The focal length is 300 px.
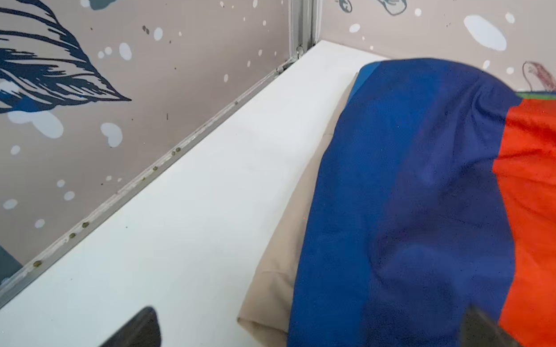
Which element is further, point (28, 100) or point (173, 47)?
point (173, 47)

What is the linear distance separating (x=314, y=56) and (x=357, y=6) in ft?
0.362

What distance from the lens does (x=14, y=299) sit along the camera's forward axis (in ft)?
0.734

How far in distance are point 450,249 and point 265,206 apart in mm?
150

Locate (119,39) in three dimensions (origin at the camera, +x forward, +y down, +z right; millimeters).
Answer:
(281, -115, -143)

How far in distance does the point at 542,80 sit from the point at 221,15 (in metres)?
0.434

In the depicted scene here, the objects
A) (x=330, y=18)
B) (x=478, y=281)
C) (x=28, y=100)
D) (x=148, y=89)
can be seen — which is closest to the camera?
(x=478, y=281)

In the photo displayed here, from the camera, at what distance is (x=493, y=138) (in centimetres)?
22.1

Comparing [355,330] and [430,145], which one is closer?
[355,330]

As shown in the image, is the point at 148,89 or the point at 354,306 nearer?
the point at 354,306

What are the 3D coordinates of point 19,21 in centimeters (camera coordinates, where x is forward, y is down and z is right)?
(22.2, -10.1, -18.0)

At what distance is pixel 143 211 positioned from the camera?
26.5cm

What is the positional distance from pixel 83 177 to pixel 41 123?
63 millimetres

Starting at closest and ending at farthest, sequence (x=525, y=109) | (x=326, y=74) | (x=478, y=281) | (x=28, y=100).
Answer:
(x=478, y=281)
(x=525, y=109)
(x=28, y=100)
(x=326, y=74)

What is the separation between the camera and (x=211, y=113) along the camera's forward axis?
16.56 inches

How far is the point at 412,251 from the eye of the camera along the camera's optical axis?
15.5cm

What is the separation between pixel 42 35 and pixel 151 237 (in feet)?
0.532

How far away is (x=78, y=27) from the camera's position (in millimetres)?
251

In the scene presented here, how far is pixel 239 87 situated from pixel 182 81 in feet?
0.358

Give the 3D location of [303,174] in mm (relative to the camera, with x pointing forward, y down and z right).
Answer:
(247, 0, 22)

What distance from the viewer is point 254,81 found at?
0.474 meters

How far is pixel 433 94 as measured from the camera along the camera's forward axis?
24.5cm

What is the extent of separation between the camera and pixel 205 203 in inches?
10.53
